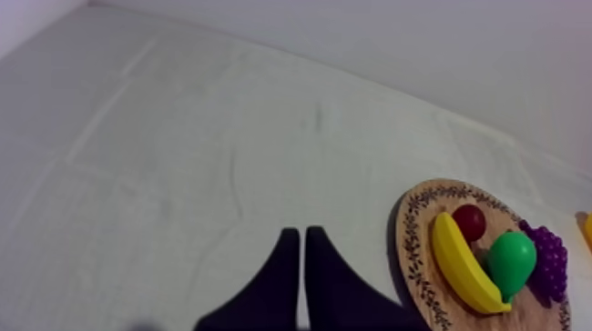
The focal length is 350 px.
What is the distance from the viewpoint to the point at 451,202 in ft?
1.488

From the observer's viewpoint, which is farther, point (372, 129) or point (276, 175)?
point (372, 129)

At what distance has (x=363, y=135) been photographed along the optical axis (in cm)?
52.4

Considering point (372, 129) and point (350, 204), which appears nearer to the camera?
point (350, 204)

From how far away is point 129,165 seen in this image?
365 millimetres

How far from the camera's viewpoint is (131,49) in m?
0.534

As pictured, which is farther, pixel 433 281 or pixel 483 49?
pixel 483 49

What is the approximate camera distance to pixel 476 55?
0.633 metres

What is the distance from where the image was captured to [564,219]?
0.538 m

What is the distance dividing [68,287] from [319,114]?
415 mm

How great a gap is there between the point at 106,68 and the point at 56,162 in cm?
20.8

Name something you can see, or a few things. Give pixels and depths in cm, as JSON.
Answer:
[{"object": "small red fruit", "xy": [469, 222], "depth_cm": 37.8}, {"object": "round wooden board", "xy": [413, 244], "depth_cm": 36.8}, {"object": "banana", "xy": [461, 266], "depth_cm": 32.1}, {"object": "pear", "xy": [512, 262], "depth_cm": 32.0}, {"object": "tabletop", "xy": [175, 156], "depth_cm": 39.2}]

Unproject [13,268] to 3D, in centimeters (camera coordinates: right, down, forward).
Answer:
(-26.1, 9.5, 23.6)

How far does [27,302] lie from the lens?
221mm

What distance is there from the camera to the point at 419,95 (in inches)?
27.67

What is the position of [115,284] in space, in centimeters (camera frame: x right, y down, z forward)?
(-15.7, 10.3, 26.4)

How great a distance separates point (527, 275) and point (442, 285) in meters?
0.106
